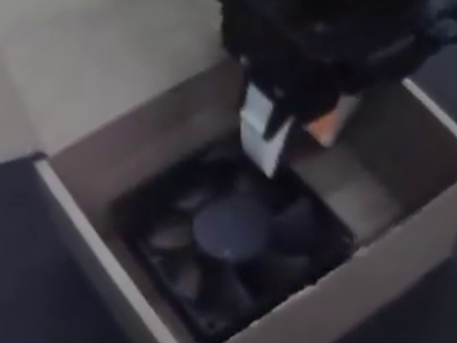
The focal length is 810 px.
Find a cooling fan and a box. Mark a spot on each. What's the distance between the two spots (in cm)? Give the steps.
Cooling fan: pixel (227, 237), depth ≈ 41.0 cm
Box: pixel (50, 25), depth ≈ 37.8 cm
Gap in the image plane ≈ 13.6 cm
Depth gap = 41.0 - 37.8 = 3.2 cm
Total distance = sqrt(gap in the image plane^2 + depth gap^2) = sqrt(13.6^2 + 3.2^2) = 14.0 cm
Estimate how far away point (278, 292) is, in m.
0.401
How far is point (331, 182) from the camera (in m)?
0.460
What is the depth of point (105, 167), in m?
0.407
